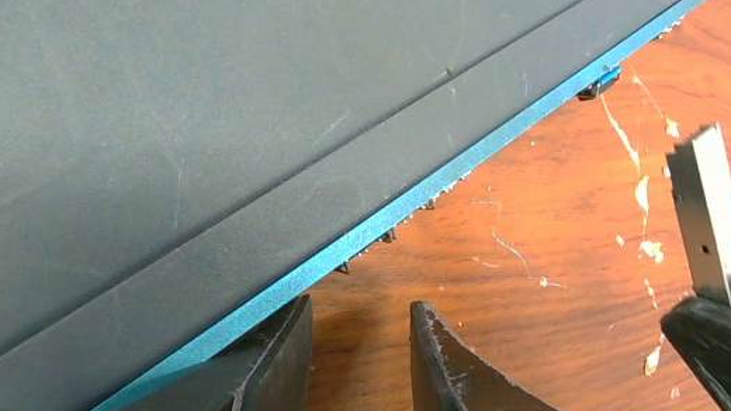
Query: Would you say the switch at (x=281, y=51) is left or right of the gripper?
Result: left
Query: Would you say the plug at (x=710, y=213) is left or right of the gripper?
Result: right
